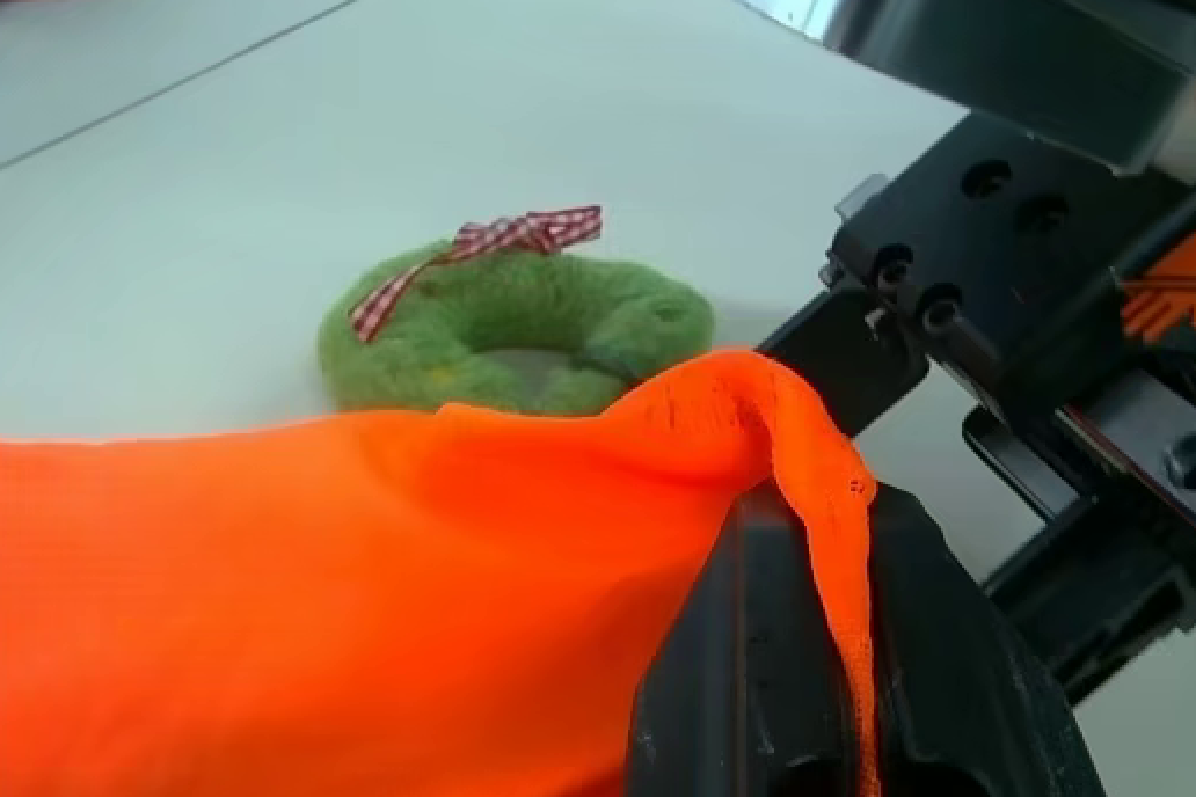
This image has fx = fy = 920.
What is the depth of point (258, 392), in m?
0.20
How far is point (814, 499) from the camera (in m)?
0.09
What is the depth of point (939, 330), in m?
0.11
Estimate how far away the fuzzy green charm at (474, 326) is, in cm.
19.5
